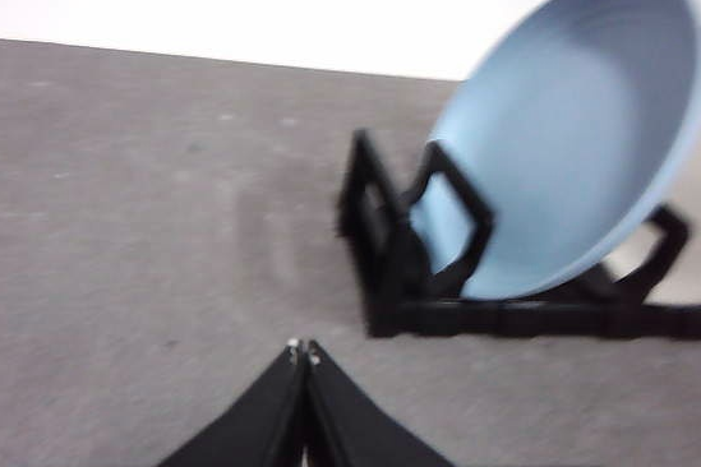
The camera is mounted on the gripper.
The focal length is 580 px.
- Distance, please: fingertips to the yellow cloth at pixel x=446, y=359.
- Yellow cloth not found.
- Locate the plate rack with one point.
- x=396, y=254
